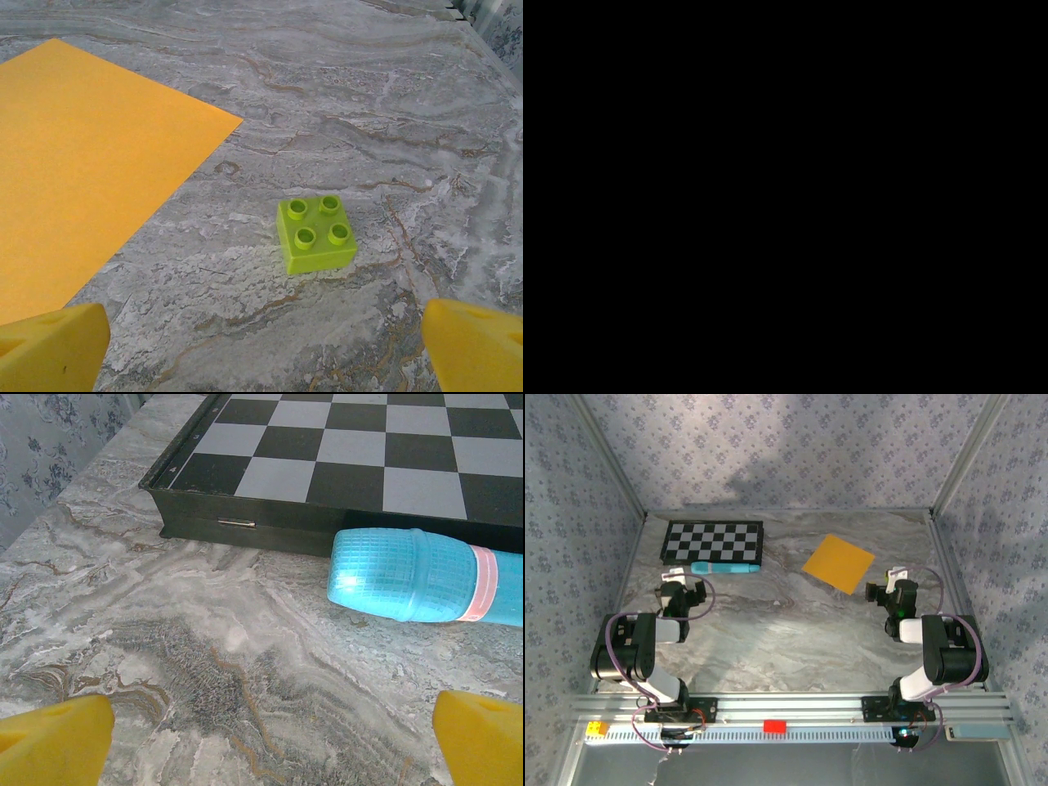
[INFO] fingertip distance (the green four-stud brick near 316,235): 0.064m
